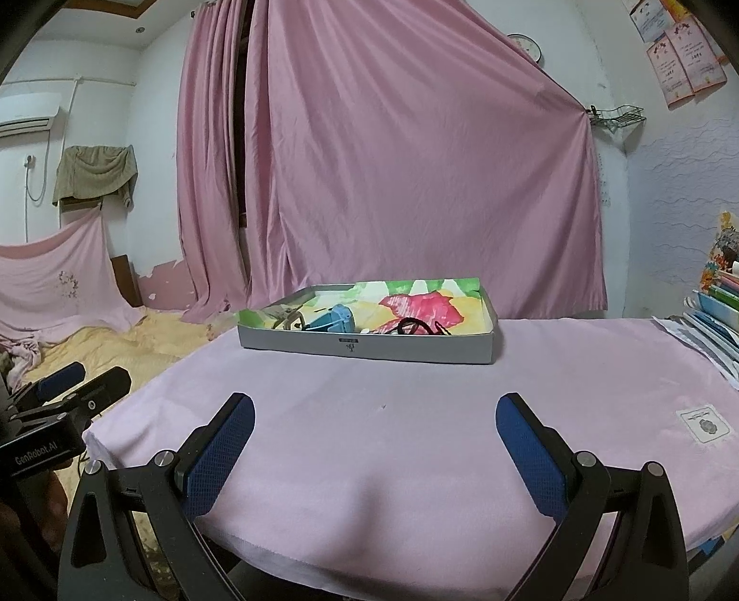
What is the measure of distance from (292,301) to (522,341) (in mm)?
409

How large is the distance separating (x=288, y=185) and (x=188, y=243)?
3.168 ft

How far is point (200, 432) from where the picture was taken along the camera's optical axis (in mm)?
75

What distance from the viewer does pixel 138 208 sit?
1.80 metres

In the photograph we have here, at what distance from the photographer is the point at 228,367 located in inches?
13.38

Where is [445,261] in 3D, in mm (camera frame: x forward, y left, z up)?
(1123, -298, 155)

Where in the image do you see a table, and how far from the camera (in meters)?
(418, 421), 0.225 meters

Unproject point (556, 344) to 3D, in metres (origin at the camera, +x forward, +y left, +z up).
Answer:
(0.321, -0.243, -0.054)

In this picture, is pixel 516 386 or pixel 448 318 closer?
pixel 516 386

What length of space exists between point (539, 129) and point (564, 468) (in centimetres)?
129.8

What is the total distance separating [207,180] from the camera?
4.517 ft

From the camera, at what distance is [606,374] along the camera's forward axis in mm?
234

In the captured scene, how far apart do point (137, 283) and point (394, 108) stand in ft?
8.08

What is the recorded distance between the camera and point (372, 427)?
0.22 m

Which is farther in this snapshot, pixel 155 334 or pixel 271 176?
pixel 155 334

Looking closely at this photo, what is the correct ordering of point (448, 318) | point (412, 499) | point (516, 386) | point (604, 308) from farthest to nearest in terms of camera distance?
point (604, 308)
point (448, 318)
point (516, 386)
point (412, 499)

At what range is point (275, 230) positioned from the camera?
3.911 feet

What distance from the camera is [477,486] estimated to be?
15.1 centimetres

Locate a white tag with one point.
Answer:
(703, 423)
